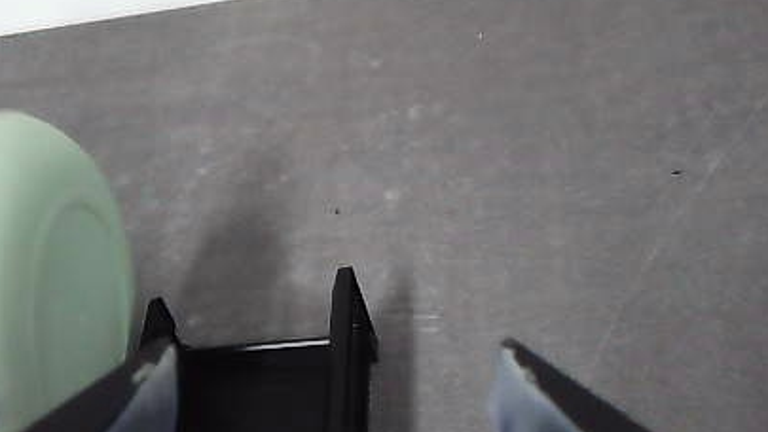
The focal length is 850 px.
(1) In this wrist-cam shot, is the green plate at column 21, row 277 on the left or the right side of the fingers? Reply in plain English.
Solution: Left, as far as I can tell.
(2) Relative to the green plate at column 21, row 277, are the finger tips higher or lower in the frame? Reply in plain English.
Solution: In the frame, the finger tips appear lower than the green plate at column 21, row 277.
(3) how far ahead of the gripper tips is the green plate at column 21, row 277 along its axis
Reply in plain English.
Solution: 19.1 cm in the pointing direction.
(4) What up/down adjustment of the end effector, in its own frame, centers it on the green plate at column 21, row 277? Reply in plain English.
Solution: Move the gripper 8.1 cm down.
